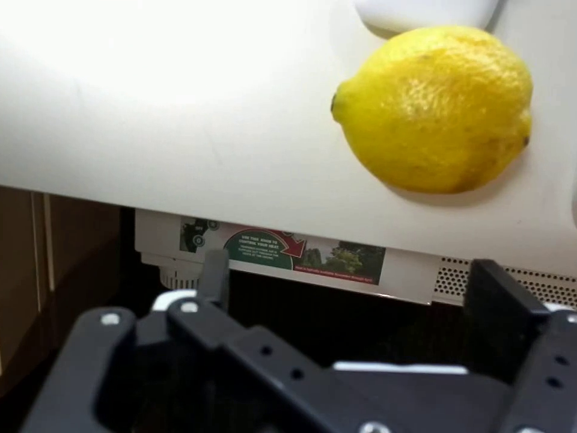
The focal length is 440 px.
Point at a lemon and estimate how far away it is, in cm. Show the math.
Pixel: (434, 112)
Edge pixels: (380, 47), (500, 173)
Span in the image = √((500 − 380)² + (173 − 47)²) = 174 px
True span ≈ 6.7 cm
Depth = focal length × true span / span in the image = 440 × 6.7 / 174 = 16.9 cm
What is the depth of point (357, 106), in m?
0.173
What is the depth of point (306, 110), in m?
0.223
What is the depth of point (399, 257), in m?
0.416
